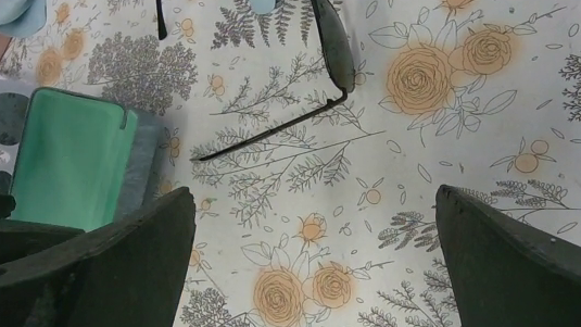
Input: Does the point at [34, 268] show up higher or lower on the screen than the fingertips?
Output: lower
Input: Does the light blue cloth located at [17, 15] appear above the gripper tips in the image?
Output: yes
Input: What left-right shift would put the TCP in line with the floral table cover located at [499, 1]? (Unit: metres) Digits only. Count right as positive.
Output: 0.106
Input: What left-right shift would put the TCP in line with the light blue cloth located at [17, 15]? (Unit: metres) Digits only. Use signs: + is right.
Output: -0.304
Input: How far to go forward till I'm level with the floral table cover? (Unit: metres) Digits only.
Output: 0.138
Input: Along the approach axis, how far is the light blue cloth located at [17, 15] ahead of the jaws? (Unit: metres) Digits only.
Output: 0.297
